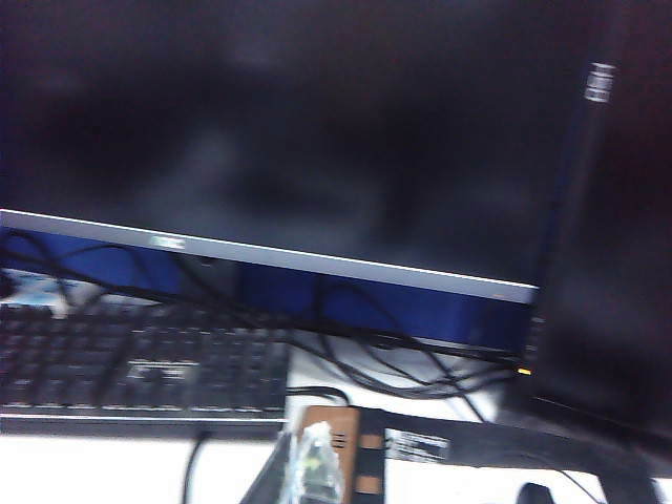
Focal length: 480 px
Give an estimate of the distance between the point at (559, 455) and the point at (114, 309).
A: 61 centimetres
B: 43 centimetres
B
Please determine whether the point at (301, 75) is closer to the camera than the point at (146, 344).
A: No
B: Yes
B
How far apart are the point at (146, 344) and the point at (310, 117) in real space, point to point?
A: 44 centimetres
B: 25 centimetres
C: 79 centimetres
B
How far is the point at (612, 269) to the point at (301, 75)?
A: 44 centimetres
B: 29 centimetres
B
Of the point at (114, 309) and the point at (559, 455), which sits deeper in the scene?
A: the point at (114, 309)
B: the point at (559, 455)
A
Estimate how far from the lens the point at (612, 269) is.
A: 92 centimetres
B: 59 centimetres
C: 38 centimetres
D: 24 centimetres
C
